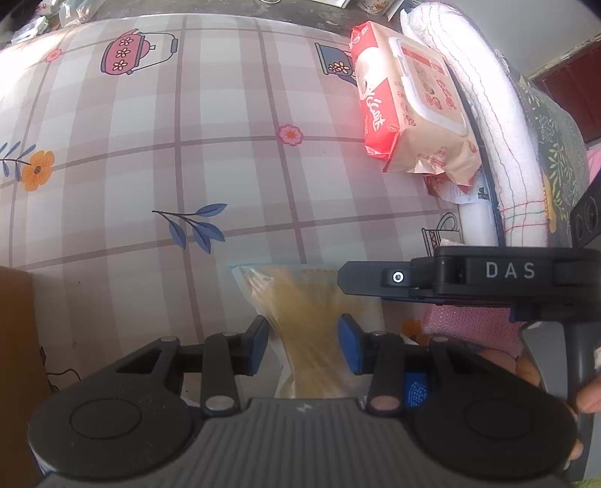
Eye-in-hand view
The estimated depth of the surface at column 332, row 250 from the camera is 207 mm.
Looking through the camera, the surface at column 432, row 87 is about 207 mm away.
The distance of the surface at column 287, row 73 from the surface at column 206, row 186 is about 138 mm.
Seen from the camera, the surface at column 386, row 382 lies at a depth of 68 mm.
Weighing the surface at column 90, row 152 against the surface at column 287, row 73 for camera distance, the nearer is the surface at column 90, row 152.
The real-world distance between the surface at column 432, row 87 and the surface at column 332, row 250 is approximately 183 mm.
